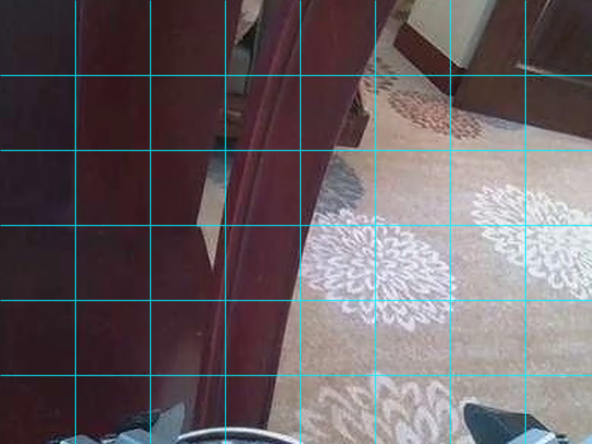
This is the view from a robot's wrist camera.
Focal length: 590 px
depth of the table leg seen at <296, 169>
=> 17.2 in
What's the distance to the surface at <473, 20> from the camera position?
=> 72.8 in
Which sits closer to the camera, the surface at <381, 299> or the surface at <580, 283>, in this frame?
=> The surface at <381, 299>
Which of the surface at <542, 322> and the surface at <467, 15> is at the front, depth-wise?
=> The surface at <542, 322>
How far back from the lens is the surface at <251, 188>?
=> 17.1 in
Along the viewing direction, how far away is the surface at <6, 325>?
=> 26.6 in
